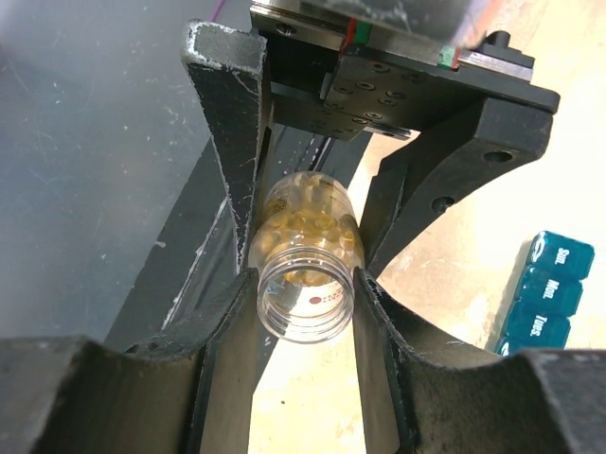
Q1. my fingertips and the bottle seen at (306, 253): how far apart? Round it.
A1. Around 1 centimeter.

